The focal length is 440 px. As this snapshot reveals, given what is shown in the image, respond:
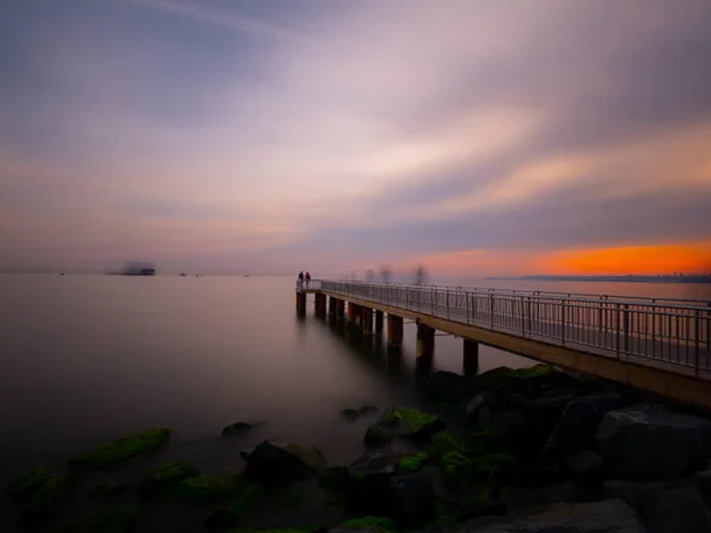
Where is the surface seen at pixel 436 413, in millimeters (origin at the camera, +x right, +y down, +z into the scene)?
(2584, 4678, 13986)

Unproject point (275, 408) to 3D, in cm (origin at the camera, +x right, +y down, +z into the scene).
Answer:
(-288, 514, 1606)

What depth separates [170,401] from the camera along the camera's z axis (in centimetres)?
1665

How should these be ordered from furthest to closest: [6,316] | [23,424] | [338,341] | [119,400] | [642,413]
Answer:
[6,316] > [338,341] > [119,400] > [23,424] > [642,413]

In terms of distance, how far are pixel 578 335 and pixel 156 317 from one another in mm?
46441

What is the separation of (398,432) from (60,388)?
15399mm

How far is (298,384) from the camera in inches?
782

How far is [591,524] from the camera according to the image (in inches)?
210

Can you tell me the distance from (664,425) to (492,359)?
20.0 metres

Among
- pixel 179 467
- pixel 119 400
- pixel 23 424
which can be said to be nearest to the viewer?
pixel 179 467

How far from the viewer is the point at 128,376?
2095 centimetres

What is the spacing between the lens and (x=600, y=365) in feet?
29.1

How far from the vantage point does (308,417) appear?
14842 mm

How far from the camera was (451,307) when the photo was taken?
18.9 m

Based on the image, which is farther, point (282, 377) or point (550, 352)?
point (282, 377)

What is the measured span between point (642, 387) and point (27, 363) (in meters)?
28.3

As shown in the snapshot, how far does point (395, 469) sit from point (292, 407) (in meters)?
8.34

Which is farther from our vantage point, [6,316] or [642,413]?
[6,316]

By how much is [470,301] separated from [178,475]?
11707mm

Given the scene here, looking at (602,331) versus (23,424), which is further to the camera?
(23,424)

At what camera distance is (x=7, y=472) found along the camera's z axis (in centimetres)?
1058

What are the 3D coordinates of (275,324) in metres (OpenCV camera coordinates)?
(-7.87, 5.76, 43.91)

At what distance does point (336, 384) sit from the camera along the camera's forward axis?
1959 cm
